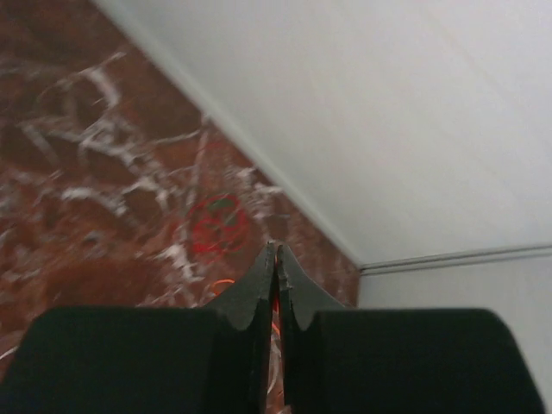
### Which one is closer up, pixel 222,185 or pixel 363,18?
Pixel 363,18.

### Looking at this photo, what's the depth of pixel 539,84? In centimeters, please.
Roughly 52.8 centimeters.

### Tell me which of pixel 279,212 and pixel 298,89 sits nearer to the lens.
Pixel 298,89.

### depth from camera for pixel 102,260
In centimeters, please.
Roughly 46.5 centimeters.

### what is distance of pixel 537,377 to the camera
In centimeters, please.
Roughly 70.4 centimeters.

